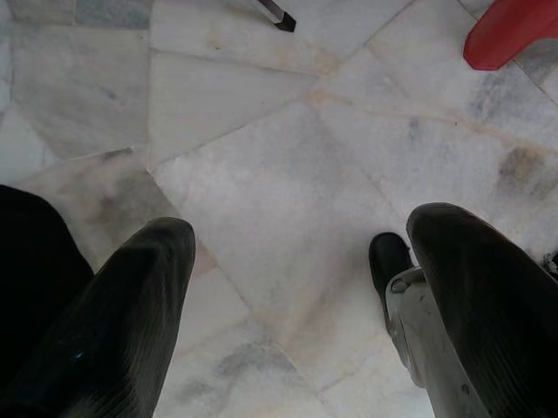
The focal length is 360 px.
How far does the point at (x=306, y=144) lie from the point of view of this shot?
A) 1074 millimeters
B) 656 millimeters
B
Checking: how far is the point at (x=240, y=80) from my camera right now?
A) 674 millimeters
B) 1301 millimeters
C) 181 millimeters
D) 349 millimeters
A
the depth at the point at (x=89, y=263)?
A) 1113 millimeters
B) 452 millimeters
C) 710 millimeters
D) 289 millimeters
C
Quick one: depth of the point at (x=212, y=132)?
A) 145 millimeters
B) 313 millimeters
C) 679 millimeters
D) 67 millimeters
C
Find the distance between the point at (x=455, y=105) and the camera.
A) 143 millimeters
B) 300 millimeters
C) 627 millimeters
C
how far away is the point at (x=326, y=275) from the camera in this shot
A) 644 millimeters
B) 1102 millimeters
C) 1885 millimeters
A
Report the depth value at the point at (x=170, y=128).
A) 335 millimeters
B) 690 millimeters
B
